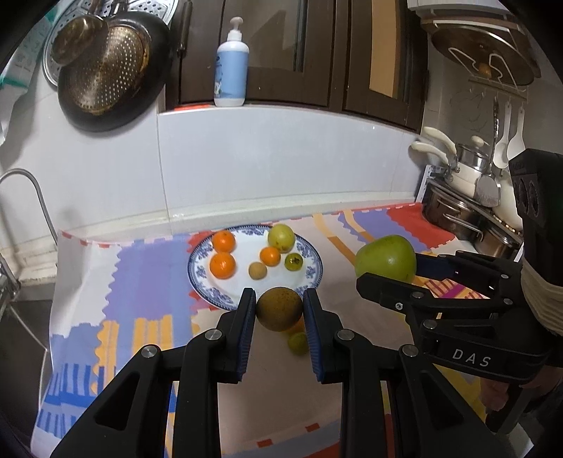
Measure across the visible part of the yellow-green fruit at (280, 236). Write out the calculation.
Actual size ≈ 4.9 cm
Edge pixels: (269, 230), (294, 244)
Size in pixels = √((294 − 269)² + (244 − 230)²) = 29 px
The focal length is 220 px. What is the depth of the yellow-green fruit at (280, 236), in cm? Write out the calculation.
Distance = focal length × actual size / size in pixels = 220 × 4.9 / 29 = 37.2 cm
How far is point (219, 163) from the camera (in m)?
0.373
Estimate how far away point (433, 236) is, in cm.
48.9
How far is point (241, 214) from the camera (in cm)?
43.1
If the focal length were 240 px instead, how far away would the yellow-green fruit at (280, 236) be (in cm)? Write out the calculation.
Distance = focal length × actual size / size in pixels = 240 × 4.9 / 29 = 40.6 cm
